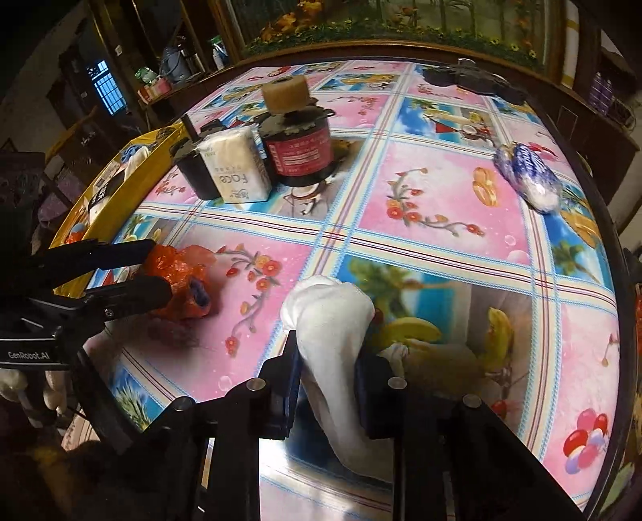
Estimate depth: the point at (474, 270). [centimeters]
I'd say 13.8 cm.

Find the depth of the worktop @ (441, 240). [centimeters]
Around 15.3 cm.

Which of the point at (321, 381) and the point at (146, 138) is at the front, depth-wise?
It looks like the point at (321, 381) is nearer.

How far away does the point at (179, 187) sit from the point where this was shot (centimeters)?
It's about 24.8 cm away.

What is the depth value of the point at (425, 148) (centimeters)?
Roughly 20.8 cm.

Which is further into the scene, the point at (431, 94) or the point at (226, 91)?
The point at (226, 91) is the farther one.

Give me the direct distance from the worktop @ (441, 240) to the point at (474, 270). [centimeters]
I get 3.0 cm.

